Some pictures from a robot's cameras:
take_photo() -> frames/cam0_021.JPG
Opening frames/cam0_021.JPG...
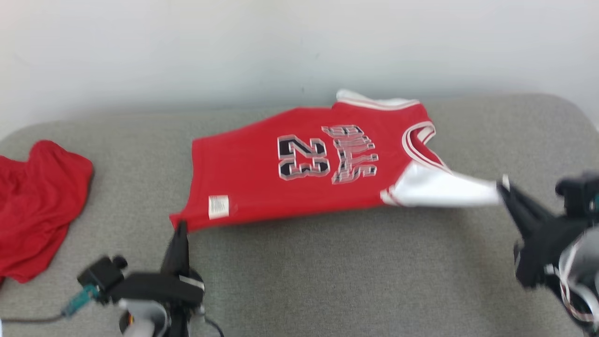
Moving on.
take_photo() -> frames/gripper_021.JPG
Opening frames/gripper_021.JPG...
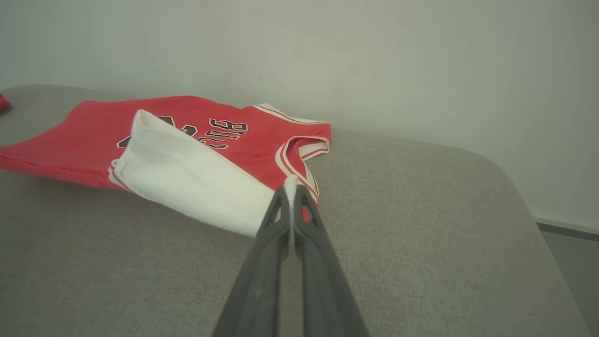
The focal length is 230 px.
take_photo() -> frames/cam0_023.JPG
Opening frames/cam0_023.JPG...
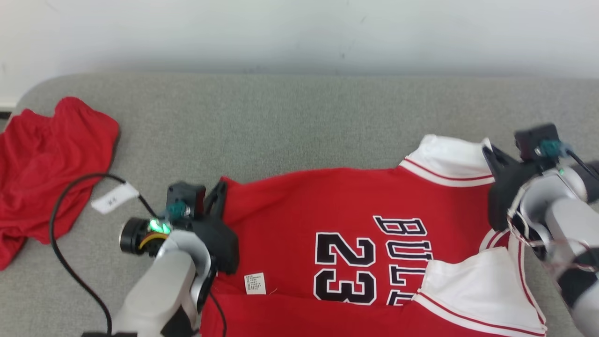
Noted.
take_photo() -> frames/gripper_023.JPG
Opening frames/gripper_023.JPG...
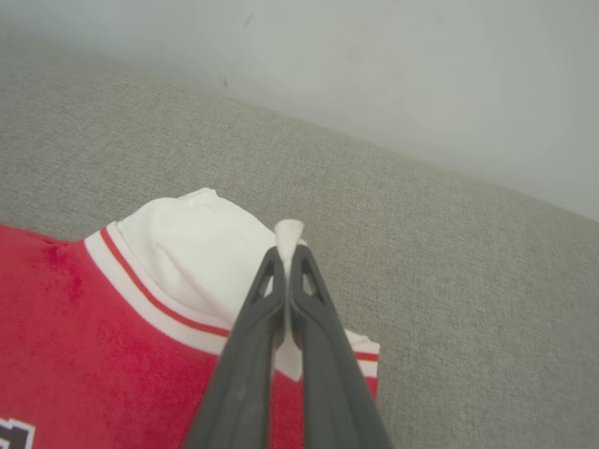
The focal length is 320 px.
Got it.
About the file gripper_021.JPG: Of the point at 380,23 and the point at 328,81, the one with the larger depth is the point at 328,81.
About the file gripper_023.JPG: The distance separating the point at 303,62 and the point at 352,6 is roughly 0.08 m.
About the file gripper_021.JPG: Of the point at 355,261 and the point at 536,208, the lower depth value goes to the point at 355,261.
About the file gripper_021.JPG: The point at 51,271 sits 0.21 m from the camera.
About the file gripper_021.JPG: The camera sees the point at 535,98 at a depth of 0.42 m.
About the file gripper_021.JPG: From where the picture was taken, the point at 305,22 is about 0.42 m away.
